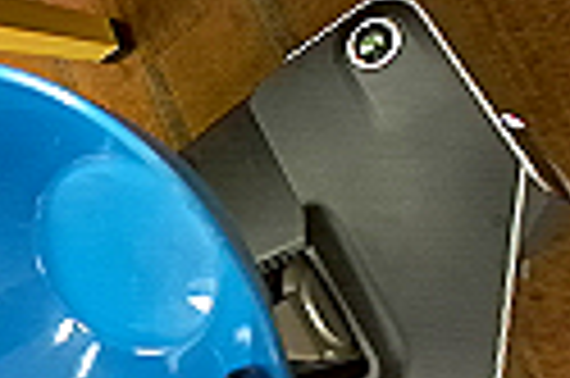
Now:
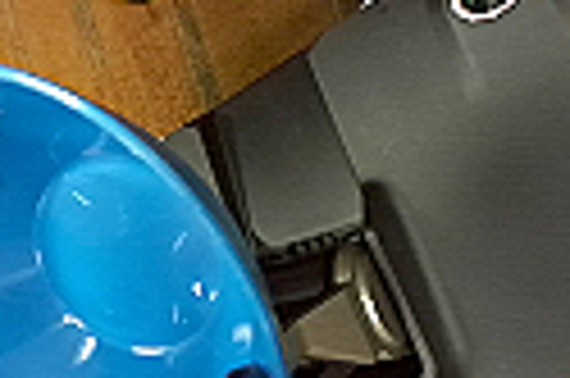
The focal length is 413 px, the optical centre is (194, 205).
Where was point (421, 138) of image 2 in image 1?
[345, 166]
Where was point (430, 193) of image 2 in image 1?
[358, 211]
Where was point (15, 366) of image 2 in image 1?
out of view
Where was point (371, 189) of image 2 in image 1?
[311, 210]
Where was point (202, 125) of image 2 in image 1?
hidden
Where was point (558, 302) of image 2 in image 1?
[469, 295]
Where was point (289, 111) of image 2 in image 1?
[241, 150]
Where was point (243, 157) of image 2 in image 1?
hidden
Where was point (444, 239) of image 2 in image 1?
[373, 249]
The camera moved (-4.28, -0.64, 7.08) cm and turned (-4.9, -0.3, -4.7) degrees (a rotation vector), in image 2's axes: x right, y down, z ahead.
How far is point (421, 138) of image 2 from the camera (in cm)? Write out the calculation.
In image 1: (345, 166)
Lens distortion: small
With the camera's turn undone = (345, 166) rotated by (4.9, 0.3, 4.7) degrees = (353, 143)
Shift in x = 353 - 421 = -68 px
Pixels from centre = 353 - 194 = 159 px
Depth = (focal length · move right - pixels from centre · move ahead) / shift = (413 · (-4.28) - 159 · 7.08) / (-68) = (-1767.64 - 1125.72) / (-68) = -2893.36 / (-68) = 42.5 cm
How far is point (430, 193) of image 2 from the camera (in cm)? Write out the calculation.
In image 1: (358, 211)
Lens distortion: small
With the camera's turn undone = (358, 211) rotated by (4.9, 0.3, 4.7) degrees = (361, 189)
Shift in x = 361 - 430 = -69 px
Pixels from centre = 361 - 194 = 167 px
Depth = (focal length · move right - pixels from centre · move ahead) / shift = (413 · (-4.28) - 167 · 7.08) / (-69) = (-1767.64 - 1182.36) / (-69) = -2950 / (-69) = 42.8 cm
